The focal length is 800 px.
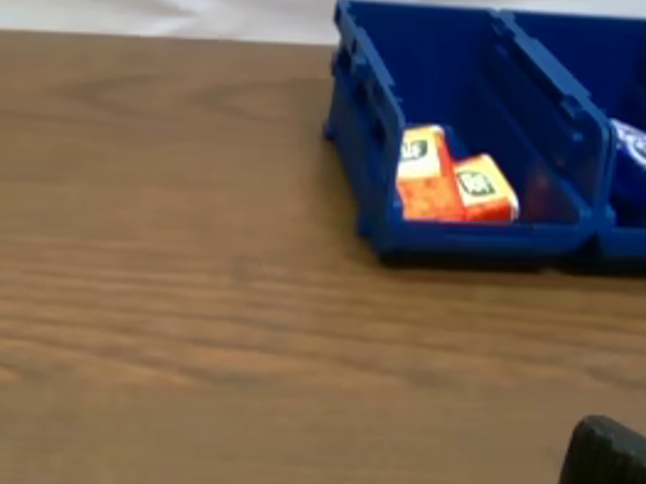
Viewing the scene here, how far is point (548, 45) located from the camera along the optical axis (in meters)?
0.52

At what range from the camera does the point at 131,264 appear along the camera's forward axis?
14.94 inches

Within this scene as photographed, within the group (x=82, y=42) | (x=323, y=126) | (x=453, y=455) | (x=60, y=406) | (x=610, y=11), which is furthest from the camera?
(x=610, y=11)

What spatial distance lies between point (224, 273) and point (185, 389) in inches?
2.99

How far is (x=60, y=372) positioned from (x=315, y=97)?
0.30 meters

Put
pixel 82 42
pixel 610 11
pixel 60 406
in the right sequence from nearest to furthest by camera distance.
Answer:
pixel 60 406
pixel 82 42
pixel 610 11

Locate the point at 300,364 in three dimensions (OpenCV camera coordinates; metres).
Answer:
(-0.011, 0.052, 0.349)

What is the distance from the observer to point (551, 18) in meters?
0.51

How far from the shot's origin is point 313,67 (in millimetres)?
590

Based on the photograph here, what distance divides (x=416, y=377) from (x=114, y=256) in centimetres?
14.9

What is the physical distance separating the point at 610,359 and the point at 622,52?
0.22 m

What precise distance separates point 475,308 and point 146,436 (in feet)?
0.57

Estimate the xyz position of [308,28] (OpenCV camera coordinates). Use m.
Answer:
(-0.012, -0.163, 0.606)

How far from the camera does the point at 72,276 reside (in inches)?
14.30

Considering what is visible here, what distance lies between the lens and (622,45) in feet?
1.70

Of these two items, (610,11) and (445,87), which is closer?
(445,87)

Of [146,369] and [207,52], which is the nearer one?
[146,369]

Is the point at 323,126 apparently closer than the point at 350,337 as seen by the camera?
No

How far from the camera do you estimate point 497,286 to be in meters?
0.42

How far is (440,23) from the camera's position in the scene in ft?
1.64

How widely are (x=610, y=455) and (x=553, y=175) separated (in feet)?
1.11

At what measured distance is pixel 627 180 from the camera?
43.4cm

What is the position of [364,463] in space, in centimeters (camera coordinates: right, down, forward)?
(1.4, 8.2, 31.5)
